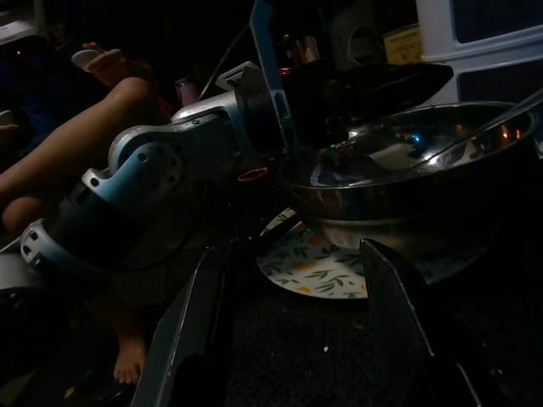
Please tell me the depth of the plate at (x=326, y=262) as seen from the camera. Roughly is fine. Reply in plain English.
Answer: Depth: 252 millimeters.
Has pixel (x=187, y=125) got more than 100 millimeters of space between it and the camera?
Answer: Yep
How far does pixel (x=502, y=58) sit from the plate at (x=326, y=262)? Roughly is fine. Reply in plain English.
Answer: I'd say 226 millimeters.
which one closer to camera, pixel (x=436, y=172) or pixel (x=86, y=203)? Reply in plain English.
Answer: Pixel (x=436, y=172).
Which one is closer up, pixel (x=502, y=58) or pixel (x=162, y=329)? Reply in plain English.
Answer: It's pixel (x=162, y=329).
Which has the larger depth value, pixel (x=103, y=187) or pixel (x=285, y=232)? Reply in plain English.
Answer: That's pixel (x=285, y=232).
